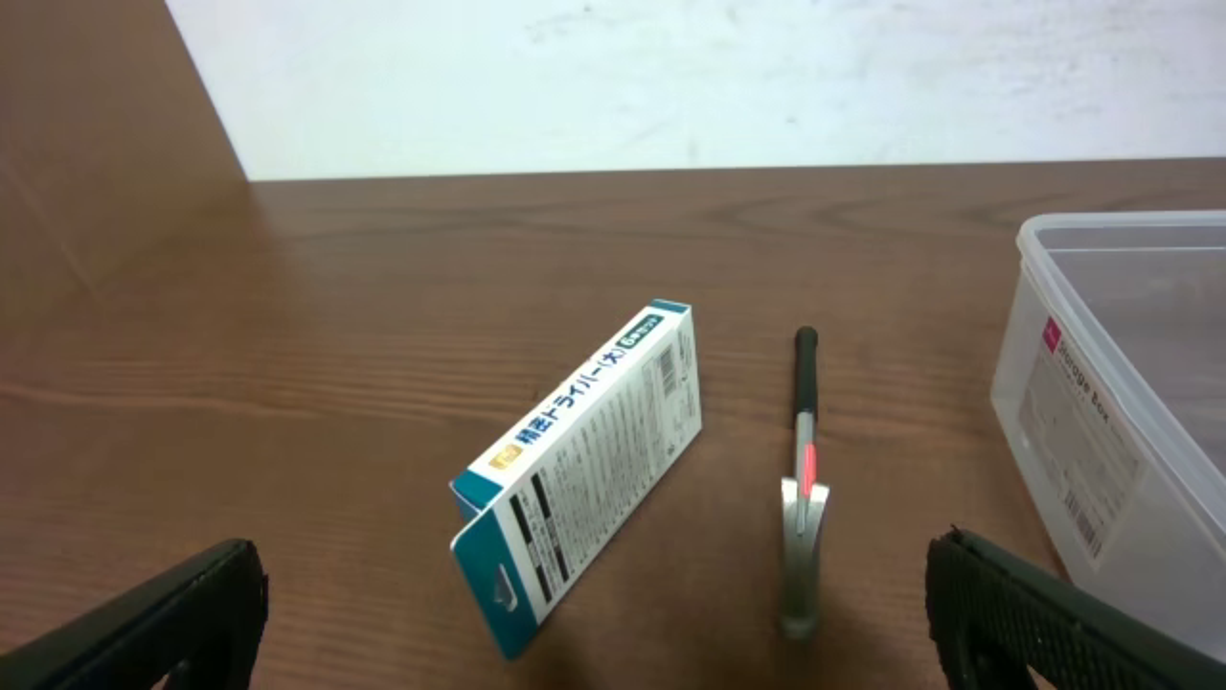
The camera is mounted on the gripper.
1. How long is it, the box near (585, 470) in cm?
14.5
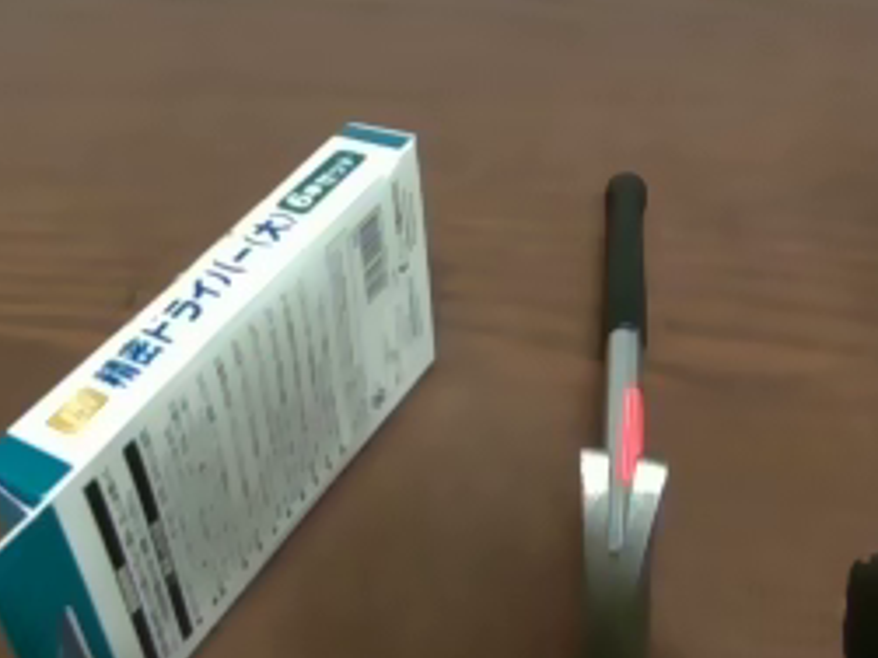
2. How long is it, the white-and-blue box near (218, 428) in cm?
14.6
